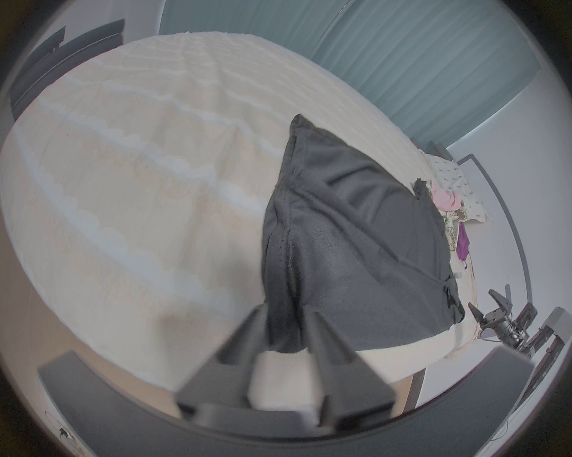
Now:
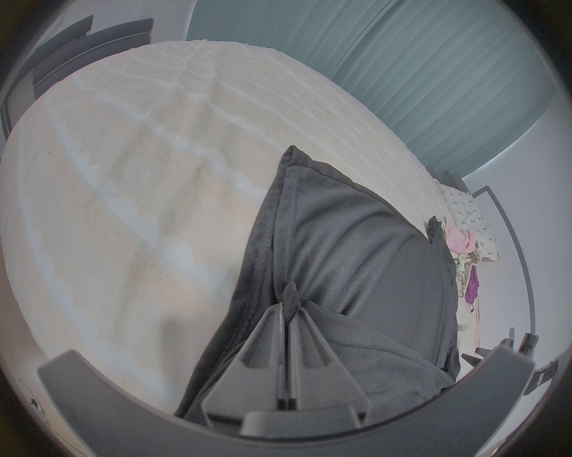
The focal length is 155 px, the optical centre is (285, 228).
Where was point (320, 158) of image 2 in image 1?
[319, 126]
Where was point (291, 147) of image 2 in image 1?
[297, 116]
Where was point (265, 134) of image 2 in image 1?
[272, 110]
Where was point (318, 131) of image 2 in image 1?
[311, 107]
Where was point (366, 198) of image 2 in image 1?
[358, 157]
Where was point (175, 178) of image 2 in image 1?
[214, 141]
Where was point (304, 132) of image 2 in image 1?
[300, 108]
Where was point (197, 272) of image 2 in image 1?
[250, 203]
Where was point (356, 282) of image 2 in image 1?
[362, 216]
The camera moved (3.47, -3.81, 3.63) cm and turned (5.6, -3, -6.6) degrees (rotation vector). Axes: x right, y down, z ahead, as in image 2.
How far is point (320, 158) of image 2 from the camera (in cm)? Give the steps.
In image 1: (319, 126)
Lens distortion: too large to triangulate
Estimated depth ≈ 20.1 cm
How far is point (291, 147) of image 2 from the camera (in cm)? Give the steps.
In image 1: (297, 116)
Lens distortion: too large to triangulate
Estimated depth ≈ 17.1 cm
